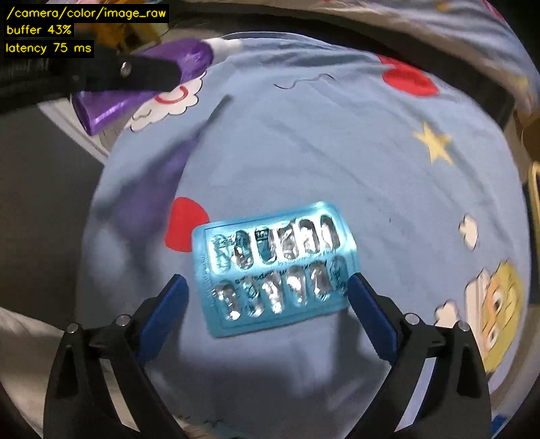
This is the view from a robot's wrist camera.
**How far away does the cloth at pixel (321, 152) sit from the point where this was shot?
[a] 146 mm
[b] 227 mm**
[a]

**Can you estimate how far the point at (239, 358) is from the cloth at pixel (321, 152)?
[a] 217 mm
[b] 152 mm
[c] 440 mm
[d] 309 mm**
[b]

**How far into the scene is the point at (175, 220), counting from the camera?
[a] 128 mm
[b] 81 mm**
[a]

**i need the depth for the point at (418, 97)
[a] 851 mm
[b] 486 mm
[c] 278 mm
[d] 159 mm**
[d]

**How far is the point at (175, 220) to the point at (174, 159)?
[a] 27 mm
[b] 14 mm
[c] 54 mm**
[c]

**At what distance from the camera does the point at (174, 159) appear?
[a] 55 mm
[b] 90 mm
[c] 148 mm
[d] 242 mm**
[c]

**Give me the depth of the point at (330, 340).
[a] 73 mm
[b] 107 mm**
[b]

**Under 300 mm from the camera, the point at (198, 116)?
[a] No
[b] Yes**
[b]

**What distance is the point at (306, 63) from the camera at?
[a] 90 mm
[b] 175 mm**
[b]

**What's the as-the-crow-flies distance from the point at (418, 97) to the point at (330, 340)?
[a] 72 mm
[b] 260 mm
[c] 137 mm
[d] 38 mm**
[b]

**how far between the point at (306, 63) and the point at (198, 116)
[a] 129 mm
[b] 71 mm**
[a]

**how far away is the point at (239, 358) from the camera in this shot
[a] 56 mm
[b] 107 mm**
[b]

